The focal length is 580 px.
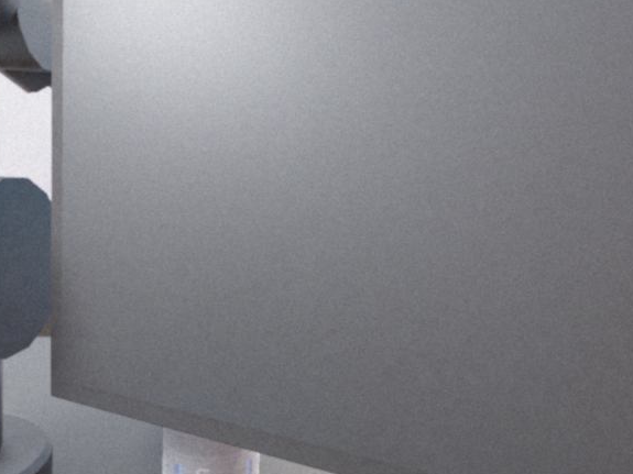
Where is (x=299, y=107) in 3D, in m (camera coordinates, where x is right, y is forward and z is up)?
(-0.007, 0.255, 0.057)

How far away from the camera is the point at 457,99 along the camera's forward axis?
0.226m

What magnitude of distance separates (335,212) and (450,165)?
0.174ft

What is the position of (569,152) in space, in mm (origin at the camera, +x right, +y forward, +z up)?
(92, 211, 31)

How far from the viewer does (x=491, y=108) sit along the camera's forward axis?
22.1 centimetres

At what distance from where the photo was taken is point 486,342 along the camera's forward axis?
0.750 feet

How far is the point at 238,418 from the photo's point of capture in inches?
11.05

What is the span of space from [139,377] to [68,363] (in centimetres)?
5.0

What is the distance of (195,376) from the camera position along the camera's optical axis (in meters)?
0.290

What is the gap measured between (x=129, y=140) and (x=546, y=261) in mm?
206

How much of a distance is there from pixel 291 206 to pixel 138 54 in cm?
11.3

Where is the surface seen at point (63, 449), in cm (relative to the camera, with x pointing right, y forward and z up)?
(-19.4, 45.0, -16.3)

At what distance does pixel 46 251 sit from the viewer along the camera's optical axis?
0.377m

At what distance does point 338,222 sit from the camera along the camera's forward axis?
251mm

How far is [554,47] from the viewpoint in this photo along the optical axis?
211 mm

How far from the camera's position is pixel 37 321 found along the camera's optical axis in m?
0.371

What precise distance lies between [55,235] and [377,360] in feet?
0.634

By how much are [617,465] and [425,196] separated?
12.2 cm
